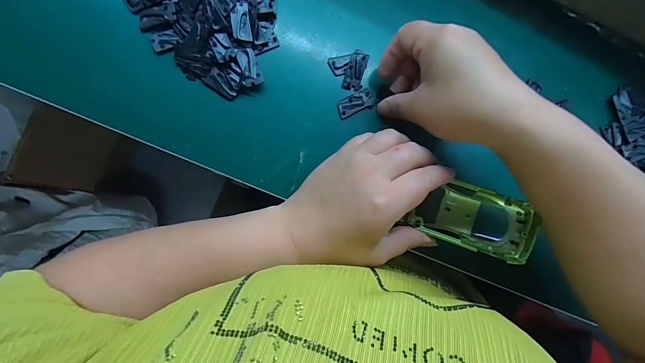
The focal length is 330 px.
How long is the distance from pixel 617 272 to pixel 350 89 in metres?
0.243

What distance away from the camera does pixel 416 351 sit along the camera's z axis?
7.06 inches

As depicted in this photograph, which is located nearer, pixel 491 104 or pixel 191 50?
pixel 491 104

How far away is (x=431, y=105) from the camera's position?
0.243 m

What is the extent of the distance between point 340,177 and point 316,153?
0.200 ft

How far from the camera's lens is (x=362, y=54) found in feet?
1.006

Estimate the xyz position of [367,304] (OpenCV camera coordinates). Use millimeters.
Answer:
(26, 72, 191)

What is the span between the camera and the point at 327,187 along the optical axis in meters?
0.252

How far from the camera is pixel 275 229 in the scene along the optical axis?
25.5 cm

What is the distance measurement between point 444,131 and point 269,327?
0.180m

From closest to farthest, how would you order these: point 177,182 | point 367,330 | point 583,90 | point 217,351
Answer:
point 217,351 → point 367,330 → point 583,90 → point 177,182

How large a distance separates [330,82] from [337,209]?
0.131 meters

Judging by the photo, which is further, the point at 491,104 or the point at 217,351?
the point at 491,104

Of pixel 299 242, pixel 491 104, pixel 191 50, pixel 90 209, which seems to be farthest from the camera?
pixel 90 209

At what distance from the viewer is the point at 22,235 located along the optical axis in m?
0.731

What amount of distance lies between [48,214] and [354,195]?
894 mm

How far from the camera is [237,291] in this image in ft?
0.633

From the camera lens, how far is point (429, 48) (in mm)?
236

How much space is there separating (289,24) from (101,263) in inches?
10.00

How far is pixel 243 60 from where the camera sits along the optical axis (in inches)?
11.38

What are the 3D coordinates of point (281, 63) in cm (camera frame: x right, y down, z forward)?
(-3.8, -11.0, 30.4)

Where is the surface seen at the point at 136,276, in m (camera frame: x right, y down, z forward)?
(-0.136, 0.069, 0.239)

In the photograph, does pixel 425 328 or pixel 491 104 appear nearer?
pixel 425 328
